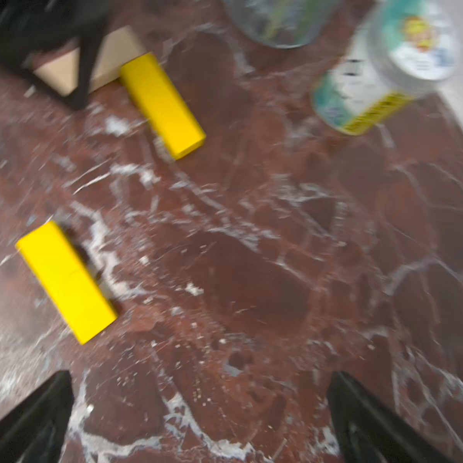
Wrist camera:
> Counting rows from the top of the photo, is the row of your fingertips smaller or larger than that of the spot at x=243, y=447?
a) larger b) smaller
b
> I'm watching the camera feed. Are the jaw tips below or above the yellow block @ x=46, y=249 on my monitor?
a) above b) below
b
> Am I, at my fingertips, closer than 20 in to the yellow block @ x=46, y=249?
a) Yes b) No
a
